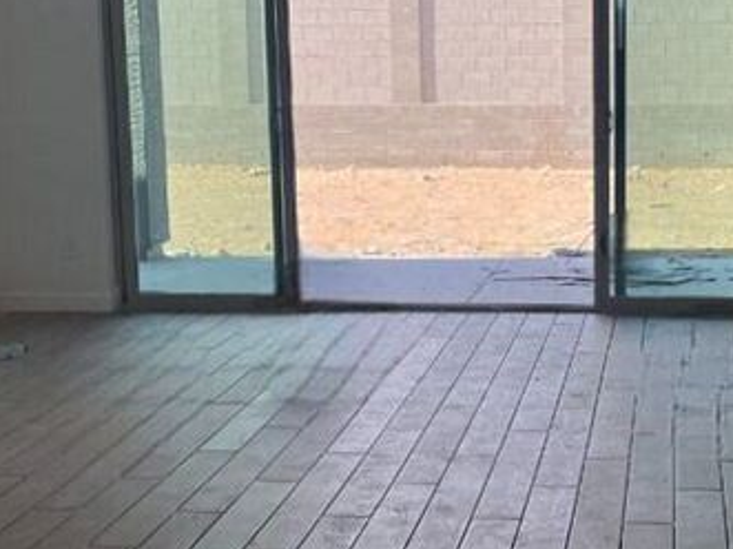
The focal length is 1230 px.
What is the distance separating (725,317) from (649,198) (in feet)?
2.19

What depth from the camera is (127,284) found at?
631cm

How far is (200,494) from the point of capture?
147 inches

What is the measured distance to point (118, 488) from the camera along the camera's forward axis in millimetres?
3833

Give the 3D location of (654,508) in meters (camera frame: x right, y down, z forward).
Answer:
(0.80, 0.65, 3.40)

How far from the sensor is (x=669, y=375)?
4.71 m

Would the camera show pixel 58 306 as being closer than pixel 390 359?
No

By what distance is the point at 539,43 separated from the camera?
441 inches

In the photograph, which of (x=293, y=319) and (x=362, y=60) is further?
(x=362, y=60)

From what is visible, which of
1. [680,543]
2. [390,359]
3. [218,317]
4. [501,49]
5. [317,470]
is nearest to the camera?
[680,543]

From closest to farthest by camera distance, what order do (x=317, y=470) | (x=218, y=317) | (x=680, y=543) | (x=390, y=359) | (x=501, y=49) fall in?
1. (x=680, y=543)
2. (x=317, y=470)
3. (x=390, y=359)
4. (x=218, y=317)
5. (x=501, y=49)

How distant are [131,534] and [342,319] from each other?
256 cm

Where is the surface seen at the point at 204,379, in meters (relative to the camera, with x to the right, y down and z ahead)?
(-0.62, 0.41, 5.01)

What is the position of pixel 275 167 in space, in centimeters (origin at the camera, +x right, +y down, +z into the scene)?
(-43, -53, 612)

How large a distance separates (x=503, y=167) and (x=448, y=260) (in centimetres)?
425

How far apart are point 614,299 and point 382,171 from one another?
609cm

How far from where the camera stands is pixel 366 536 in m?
3.34

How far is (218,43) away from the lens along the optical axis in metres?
6.08

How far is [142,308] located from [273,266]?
0.67 meters

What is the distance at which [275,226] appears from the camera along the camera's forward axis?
20.3 ft

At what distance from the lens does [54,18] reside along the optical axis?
608 cm

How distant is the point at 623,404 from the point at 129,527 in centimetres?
179

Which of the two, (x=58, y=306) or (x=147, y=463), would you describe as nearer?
(x=147, y=463)
